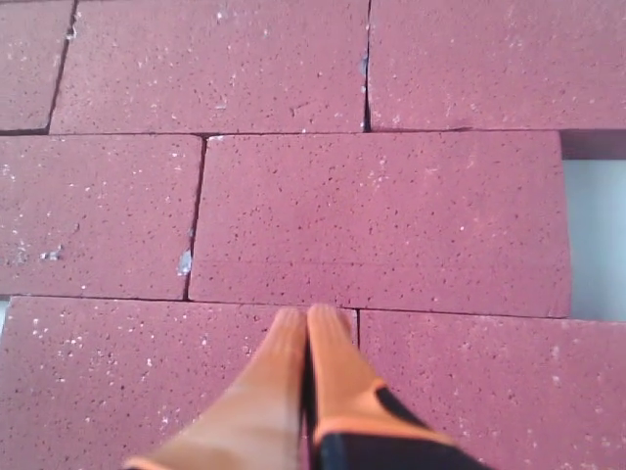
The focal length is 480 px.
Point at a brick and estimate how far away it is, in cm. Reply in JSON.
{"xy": [437, 222], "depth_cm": 30.9}
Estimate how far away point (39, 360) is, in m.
0.317
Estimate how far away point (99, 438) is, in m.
0.300
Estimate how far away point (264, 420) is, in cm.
7.0
